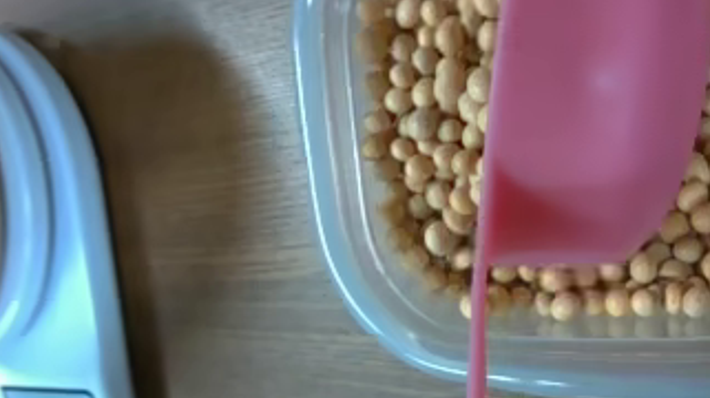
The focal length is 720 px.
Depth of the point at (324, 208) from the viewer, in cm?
Roughly 16.5 centimeters
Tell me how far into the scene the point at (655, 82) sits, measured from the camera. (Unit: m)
Roughly 0.104 meters
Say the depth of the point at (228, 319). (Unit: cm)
Roughly 29.1 centimeters
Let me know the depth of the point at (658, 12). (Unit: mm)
Roughly 104 millimeters
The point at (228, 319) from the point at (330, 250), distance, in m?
Roughly 0.139 meters
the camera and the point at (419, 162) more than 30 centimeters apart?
No
